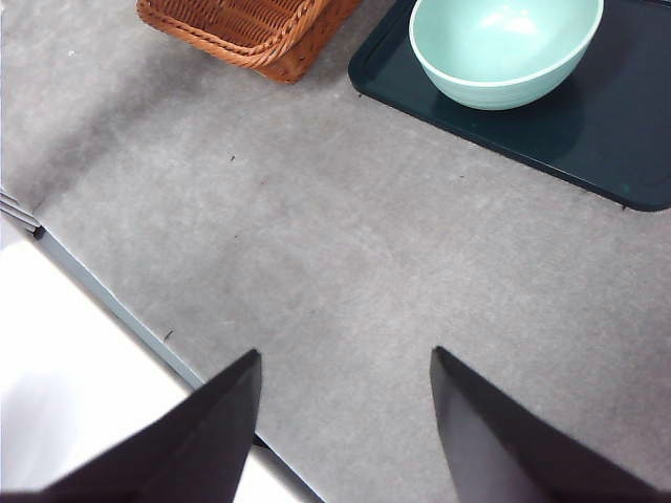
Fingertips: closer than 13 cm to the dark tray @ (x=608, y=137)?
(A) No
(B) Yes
A
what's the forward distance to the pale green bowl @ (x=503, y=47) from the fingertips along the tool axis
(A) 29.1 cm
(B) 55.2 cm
A
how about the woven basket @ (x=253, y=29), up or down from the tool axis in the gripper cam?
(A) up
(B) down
A
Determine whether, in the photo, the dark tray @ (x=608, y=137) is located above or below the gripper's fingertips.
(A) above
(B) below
A
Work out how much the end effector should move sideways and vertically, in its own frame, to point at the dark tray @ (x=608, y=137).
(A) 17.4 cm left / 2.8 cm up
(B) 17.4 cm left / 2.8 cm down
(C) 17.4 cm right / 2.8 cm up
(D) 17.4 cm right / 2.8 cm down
C
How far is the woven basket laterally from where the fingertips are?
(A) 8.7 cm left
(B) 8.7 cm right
A
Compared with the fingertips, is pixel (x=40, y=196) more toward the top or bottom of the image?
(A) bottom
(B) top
B
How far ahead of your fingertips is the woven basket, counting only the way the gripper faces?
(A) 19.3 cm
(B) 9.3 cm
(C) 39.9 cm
C
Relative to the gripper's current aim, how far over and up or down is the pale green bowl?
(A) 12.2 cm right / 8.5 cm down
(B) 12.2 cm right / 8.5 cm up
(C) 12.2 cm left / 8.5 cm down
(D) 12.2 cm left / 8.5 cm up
B
